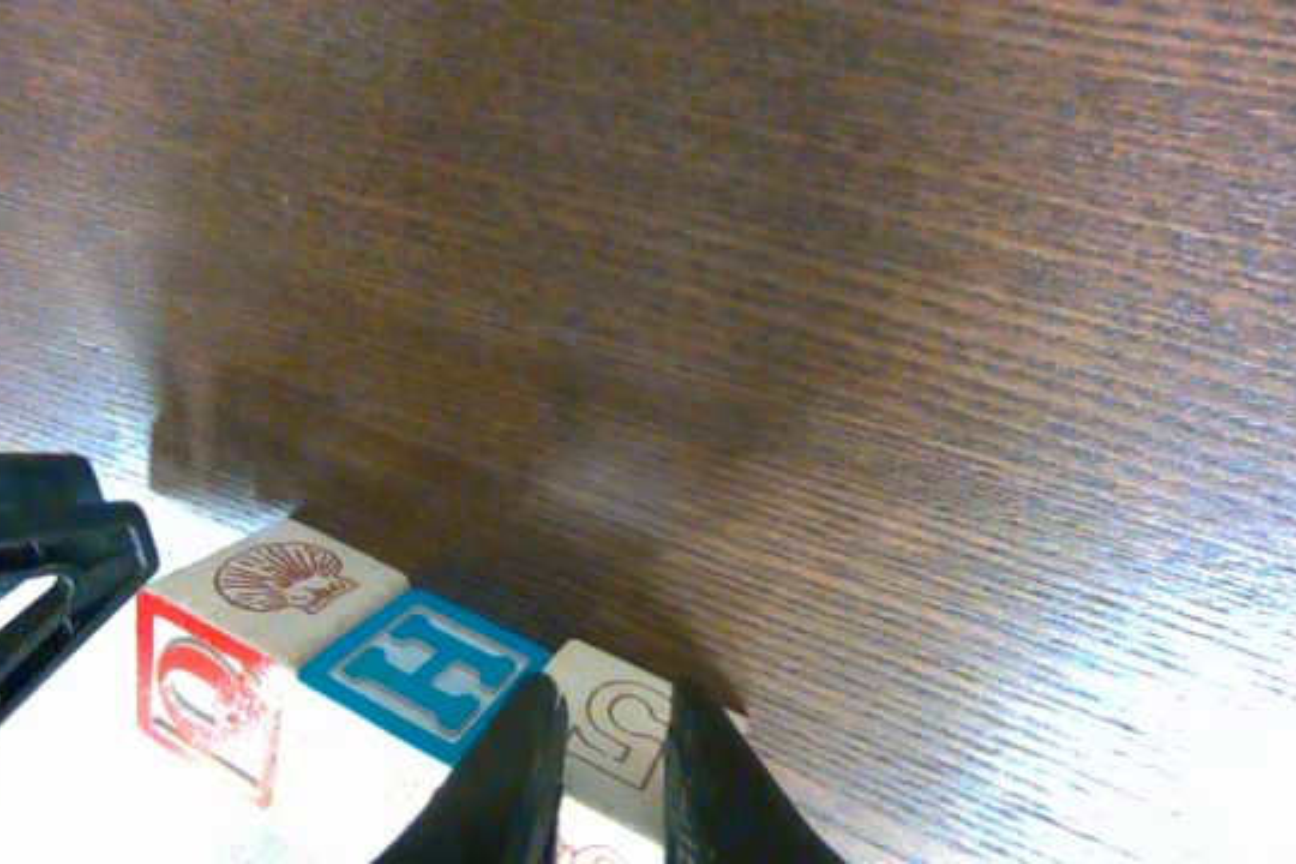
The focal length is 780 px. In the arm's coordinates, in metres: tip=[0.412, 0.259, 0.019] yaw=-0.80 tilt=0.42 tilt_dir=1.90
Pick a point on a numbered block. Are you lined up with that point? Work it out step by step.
Numbered block: at (255, 608)
Where the gripper would land: (674, 615)
Error right in the picture: about -0.062 m
Error up in the picture: about 0.000 m
Picture right, in the arm's axes = (cos(yaw), sin(yaw)) = (cos(-0.80), sin(-0.80)) = (0.697, -0.717)
Picture up, in the arm's axes = (-sin(yaw), cos(yaw)) = (0.717, 0.697)
Move = error right * picture right + error up * picture up = -0.062 * (0.697, -0.717) + 0.000 * (0.717, 0.697) = (-0.043, 0.044) m
Goal = tip + move = (0.412, 0.259) + (-0.043, 0.044) = (0.369, 0.303) m
Length of the move = sqrt((-0.043)^2 + 0.044^2) = 0.062 m
Lined up (within 0.02 m)? 0.062 >= 0.02, so no
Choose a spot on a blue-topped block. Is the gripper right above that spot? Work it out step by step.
Blue-topped block: at (426, 668)
Where the gripper would land: (674, 615)
Error right in the picture: about -0.035 m
Error up in the picture: about -0.008 m
Picture right, in the arm's axes = (cos(yaw), sin(yaw)) = (cos(-0.80), sin(-0.80)) = (0.697, -0.717)
Picture up, in the arm's axes = (-sin(yaw), cos(yaw)) = (0.717, 0.697)
Move = error right * picture right + error up * picture up = -0.035 * (0.697, -0.717) + (-0.008) * (0.717, 0.697) = (-0.030, 0.020) m
Goal = tip + move = (0.412, 0.259) + (-0.030, 0.020) = (0.382, 0.279) m
Length of the move = sqrt((-0.030)^2 + 0.020^2) = 0.036 m
Lined up (within 0.02 m)? 0.036 >= 0.02, so no
